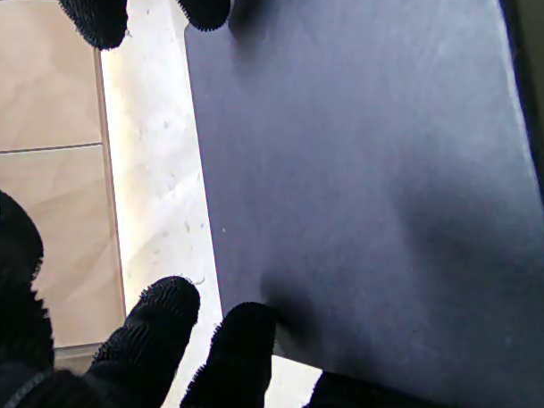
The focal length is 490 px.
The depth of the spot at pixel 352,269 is 5.5 inches.
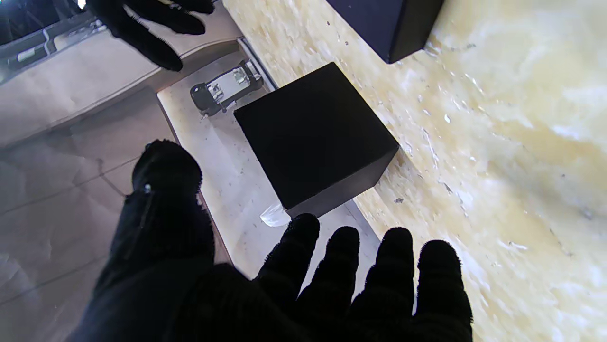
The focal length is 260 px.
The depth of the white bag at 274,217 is 11.1 inches.
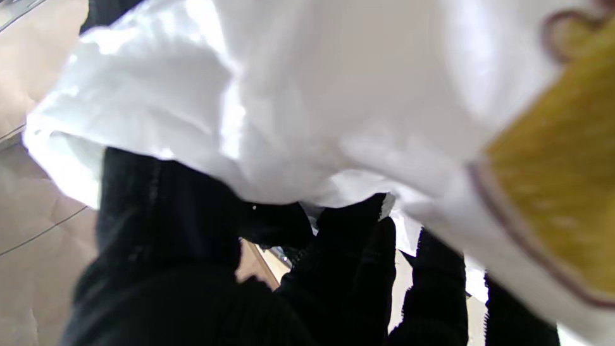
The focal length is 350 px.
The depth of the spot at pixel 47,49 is 29.5 inches.
